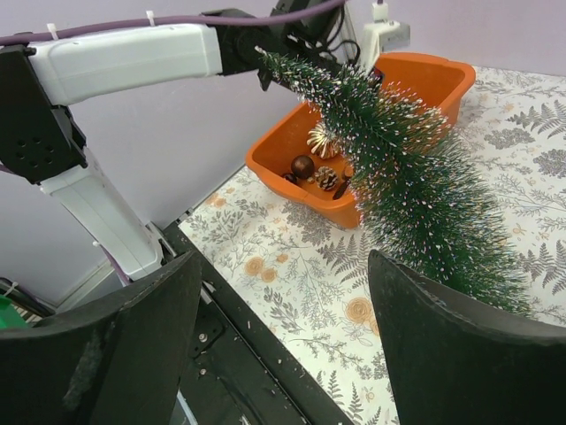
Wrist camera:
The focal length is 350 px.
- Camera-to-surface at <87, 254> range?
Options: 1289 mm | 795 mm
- 795 mm
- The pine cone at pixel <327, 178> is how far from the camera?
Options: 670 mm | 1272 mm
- 670 mm
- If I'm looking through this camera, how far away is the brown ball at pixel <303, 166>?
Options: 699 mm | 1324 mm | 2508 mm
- 699 mm
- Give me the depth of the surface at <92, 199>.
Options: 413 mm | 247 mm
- 413 mm
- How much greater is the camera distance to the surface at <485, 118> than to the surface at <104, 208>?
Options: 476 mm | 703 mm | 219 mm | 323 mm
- 219 mm
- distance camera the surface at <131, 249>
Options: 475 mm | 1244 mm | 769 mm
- 475 mm
